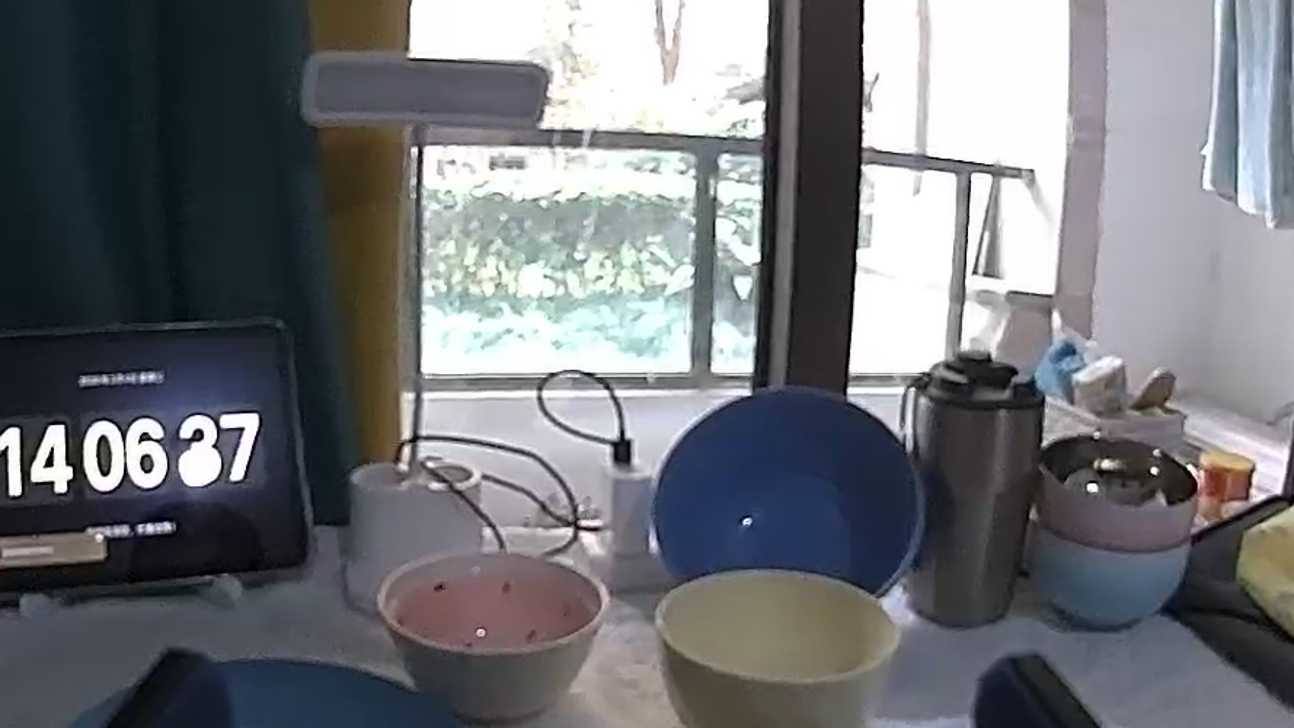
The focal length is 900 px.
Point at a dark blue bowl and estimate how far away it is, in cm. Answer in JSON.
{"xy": [785, 478], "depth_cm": 57.7}
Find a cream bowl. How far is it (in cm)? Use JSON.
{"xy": [767, 695], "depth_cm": 36.1}
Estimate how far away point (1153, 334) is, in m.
2.271
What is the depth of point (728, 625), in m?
0.456
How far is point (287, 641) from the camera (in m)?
0.492
